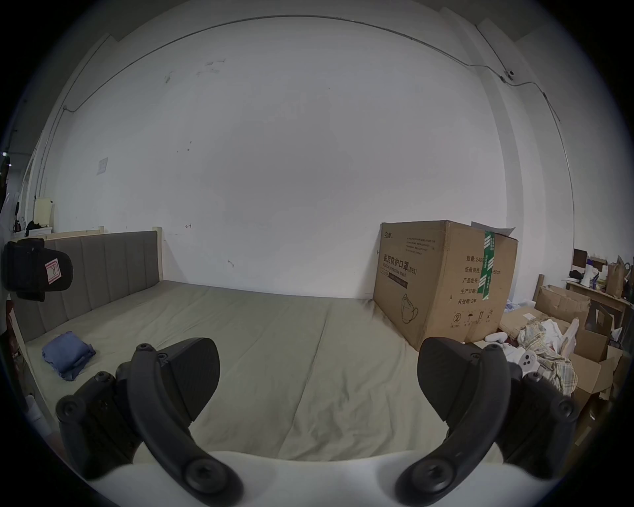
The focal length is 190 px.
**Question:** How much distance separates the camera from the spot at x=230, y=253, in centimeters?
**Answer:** 109.0 cm

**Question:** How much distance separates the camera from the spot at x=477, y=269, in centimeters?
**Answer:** 54.5 cm

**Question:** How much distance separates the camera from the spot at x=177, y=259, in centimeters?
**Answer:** 106.6 cm

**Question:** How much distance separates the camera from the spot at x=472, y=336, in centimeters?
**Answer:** 58.5 cm

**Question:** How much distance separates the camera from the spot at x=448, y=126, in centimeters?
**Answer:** 105.7 cm

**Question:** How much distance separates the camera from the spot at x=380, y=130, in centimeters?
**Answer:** 104.3 cm

